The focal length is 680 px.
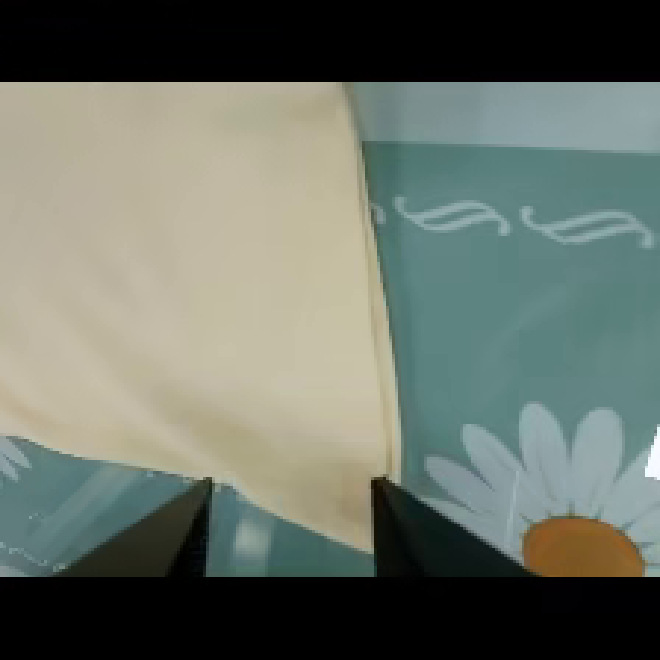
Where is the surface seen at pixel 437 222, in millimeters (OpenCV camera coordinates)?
(42, -40, 187)

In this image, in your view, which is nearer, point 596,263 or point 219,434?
point 596,263

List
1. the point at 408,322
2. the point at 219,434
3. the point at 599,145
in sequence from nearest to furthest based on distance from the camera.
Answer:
the point at 599,145 < the point at 408,322 < the point at 219,434

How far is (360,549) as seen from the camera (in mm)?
278

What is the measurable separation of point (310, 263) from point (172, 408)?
0.099 metres

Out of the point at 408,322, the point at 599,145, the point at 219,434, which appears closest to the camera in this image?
the point at 599,145

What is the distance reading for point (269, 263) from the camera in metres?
0.219

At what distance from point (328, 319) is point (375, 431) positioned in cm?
4.6

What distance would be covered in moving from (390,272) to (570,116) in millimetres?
64

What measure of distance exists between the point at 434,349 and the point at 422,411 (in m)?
0.026

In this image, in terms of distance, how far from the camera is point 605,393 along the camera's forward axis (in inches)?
7.59

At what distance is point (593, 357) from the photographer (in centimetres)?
18.9

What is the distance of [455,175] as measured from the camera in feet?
0.583

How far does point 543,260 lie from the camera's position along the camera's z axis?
0.180m

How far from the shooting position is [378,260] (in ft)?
0.662

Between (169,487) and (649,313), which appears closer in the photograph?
(649,313)

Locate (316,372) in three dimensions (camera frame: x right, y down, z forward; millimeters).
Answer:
(11, 2, 237)

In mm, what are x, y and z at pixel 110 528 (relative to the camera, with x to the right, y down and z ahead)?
(-92, 85, 354)

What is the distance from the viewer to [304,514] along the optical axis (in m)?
0.280

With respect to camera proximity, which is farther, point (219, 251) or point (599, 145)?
point (219, 251)

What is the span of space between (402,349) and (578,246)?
0.203 feet

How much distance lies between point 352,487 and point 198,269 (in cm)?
10.1

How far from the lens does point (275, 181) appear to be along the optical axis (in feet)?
0.663
